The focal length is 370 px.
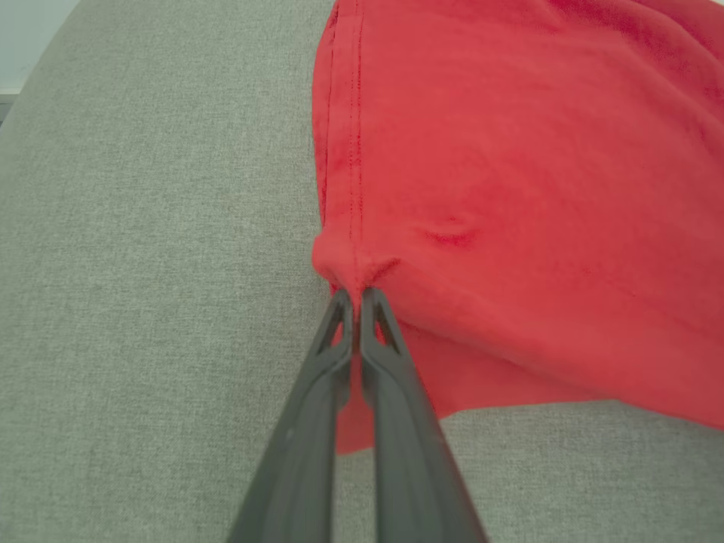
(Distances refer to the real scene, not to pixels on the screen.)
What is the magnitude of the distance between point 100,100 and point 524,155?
0.26 meters

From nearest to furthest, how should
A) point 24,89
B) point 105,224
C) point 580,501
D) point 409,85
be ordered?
point 580,501 → point 105,224 → point 409,85 → point 24,89

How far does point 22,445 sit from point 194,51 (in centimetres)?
23.9

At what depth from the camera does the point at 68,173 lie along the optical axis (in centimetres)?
20.1

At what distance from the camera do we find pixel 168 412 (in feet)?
0.51

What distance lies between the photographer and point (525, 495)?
14.9 cm

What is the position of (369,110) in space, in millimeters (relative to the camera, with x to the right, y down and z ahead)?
(4, -88, 199)

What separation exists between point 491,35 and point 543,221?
129mm

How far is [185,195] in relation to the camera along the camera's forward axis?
0.618 feet

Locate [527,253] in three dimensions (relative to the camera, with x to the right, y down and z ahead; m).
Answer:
(0.076, -0.008, 0.171)

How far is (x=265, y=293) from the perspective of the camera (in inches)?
6.68

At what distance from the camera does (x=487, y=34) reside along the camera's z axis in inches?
8.70

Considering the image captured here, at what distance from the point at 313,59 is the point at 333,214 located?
11.8 cm

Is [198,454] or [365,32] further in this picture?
[365,32]

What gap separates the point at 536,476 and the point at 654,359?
0.07 metres

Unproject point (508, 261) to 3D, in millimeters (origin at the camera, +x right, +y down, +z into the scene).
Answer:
(66, -5, 170)

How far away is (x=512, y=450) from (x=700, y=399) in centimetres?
8.1

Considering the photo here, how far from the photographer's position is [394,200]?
0.18 meters

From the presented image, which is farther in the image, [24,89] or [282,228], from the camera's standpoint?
[24,89]

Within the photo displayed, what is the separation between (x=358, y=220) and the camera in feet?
0.56

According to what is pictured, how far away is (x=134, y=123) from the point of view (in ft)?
0.69

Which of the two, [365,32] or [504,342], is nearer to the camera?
[504,342]

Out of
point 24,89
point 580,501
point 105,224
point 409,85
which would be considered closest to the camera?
point 580,501
